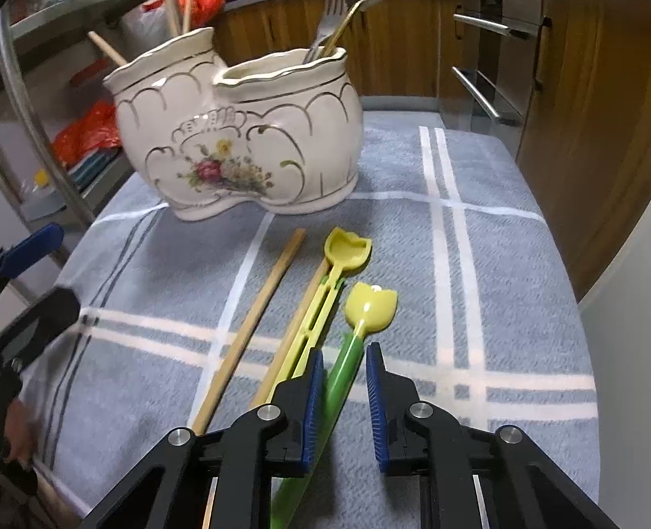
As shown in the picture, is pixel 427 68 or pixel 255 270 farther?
pixel 427 68

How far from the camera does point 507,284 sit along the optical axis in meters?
0.137

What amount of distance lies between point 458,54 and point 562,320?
1.162 metres

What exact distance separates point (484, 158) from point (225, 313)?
0.755 feet

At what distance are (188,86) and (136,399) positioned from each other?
179 millimetres

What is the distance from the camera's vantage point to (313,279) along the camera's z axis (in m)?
0.157

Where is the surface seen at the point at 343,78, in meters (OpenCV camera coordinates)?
(0.008, -0.106, 0.144)

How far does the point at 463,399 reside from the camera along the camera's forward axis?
106mm

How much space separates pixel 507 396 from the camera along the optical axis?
101 mm

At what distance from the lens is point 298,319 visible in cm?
14.2

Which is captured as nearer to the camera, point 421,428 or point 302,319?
point 421,428

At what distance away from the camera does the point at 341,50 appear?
0.144m

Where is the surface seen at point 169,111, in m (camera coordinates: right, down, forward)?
(-0.093, -0.091, 0.141)

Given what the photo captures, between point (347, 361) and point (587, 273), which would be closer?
point (347, 361)

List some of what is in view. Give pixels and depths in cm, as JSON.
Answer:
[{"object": "yellow tulip-shaped bowl", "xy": [345, 369], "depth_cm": 12.1}, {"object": "worktop", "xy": [489, 254], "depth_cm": 15.1}]

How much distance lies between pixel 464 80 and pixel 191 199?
0.874 meters

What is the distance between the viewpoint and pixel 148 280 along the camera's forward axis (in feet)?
0.596

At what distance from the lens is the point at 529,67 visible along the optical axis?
0.364 meters
